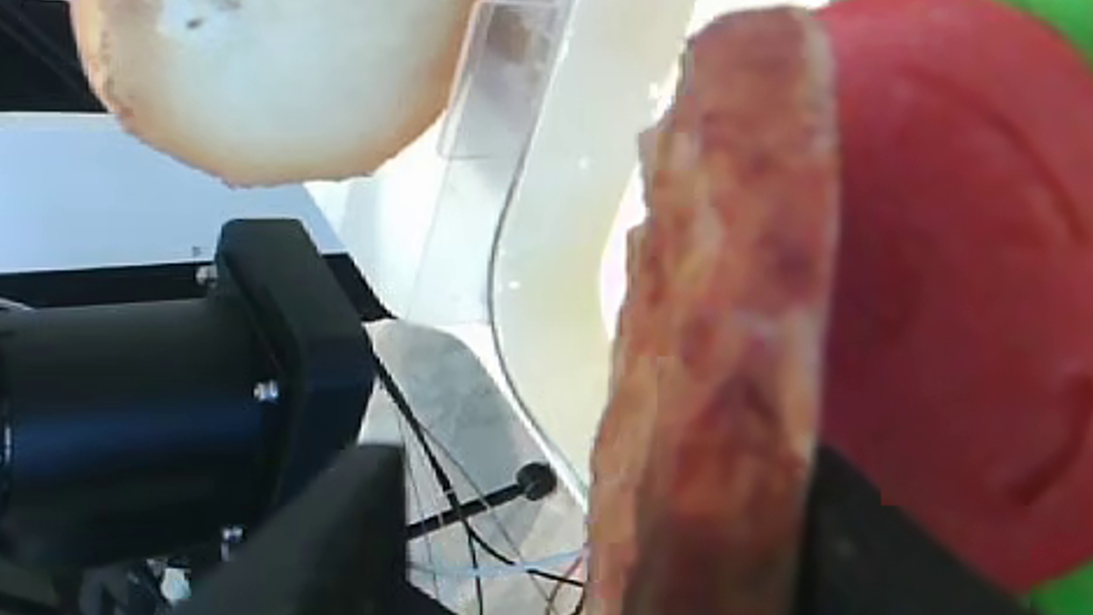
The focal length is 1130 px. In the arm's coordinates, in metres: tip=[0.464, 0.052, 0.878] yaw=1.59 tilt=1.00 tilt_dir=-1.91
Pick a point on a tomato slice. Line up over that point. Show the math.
Tomato slice: pixel (1005, 283)
Going straight down, the gripper lands at: (920, 453)
Gap right in the picture: about 0.012 m
Gap up in the picture: about 0.024 m
Picture right, in the arm's axes = (cos(yaw), sin(yaw)) = (cos(1.59), sin(1.59)) = (-0.019, 1.000)
Picture up, in the arm's axes = (-sin(yaw), cos(yaw)) = (-1.000, -0.019)
Move = gap right * picture right + gap up * picture up = 0.012 * (-0.019, 1.000) + 0.024 * (-1.000, -0.019) = (-0.024, 0.012) m
Target = tip + move = (0.464, 0.052) + (-0.024, 0.012) = (0.440, 0.064) m
Length of the move = sqrt((-0.024)^2 + 0.012^2) = 0.027 m
Lined up to begin with (within 0.02 m)? 0.027 >= 0.02, so no
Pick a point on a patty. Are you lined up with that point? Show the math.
Patty: pixel (709, 390)
Going straight down, the gripper lands at: (920, 453)
Gap right in the picture: about 0.020 m, after correcting for the viewing angle (in raw pixels, the point is left of the landing spot)
Gap up in the picture: about 0.017 m
Picture right, in the arm's axes = (cos(yaw), sin(yaw)) = (cos(1.59), sin(1.59)) = (-0.019, 1.000)
Picture up, in the arm's axes = (-sin(yaw), cos(yaw)) = (-1.000, -0.019)
Move = gap right * picture right + gap up * picture up = 0.020 * (-0.019, 1.000) + 0.017 * (-1.000, -0.019) = (-0.017, 0.020) m
Target = tip + move = (0.464, 0.052) + (-0.017, 0.020) = (0.447, 0.072) m
Length of the move = sqrt((-0.017)^2 + 0.020^2) = 0.026 m
Lined up (within 0.02 m)? 0.026 >= 0.02, so no
